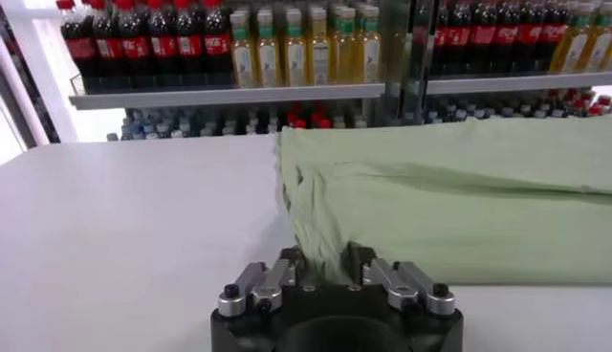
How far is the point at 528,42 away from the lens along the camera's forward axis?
826 millimetres

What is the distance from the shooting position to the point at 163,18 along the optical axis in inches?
29.60

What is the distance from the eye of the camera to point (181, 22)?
29.46 inches

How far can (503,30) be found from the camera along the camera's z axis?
807mm

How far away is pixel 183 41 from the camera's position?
76.2 centimetres

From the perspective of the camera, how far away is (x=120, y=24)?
745 mm
